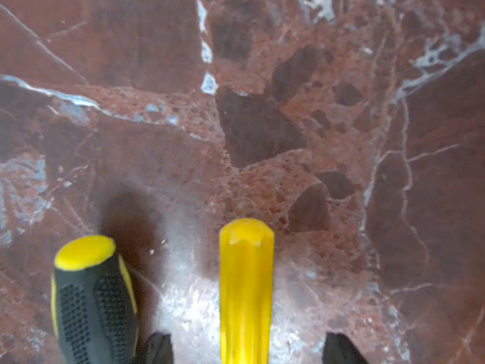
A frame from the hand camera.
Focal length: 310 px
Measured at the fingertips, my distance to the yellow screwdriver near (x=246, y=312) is 1cm.
